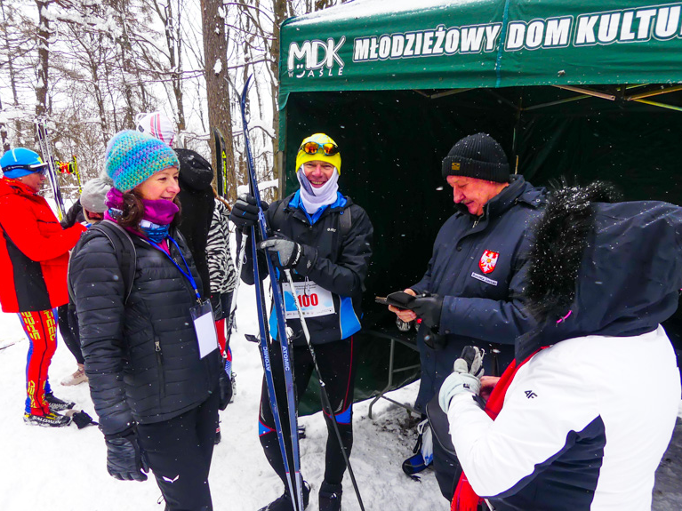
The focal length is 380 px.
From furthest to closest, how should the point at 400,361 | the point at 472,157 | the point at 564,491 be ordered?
1. the point at 400,361
2. the point at 472,157
3. the point at 564,491

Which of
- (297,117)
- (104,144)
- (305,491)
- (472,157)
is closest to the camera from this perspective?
(472,157)

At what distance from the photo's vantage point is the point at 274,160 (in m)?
12.8

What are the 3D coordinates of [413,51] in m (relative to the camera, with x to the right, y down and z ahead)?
(0.39, -1.09, 2.07)

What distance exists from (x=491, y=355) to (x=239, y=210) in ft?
4.77

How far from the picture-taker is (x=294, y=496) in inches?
84.9

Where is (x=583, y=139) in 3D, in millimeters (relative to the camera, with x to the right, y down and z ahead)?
(2411, -1158, 3871)

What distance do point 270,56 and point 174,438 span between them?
917 centimetres

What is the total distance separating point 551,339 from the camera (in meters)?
0.96

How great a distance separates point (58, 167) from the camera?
6809 mm

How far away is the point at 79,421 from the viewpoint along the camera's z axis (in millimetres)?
2918

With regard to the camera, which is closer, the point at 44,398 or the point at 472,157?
the point at 472,157

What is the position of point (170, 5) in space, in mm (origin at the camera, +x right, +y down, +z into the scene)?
(-5768, -8429, 12769)

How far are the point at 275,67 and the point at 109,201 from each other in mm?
9420

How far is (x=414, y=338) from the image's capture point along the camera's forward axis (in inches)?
123

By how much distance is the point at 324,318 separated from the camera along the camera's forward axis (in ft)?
7.06

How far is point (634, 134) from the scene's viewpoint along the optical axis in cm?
364

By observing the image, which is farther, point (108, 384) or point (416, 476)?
point (416, 476)

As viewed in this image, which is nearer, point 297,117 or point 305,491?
point 305,491

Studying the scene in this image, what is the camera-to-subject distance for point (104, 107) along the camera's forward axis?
45.6 ft

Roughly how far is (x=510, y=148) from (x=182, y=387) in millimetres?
4130

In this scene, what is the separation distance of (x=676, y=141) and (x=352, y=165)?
9.60ft

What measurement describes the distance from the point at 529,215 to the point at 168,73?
9038 mm
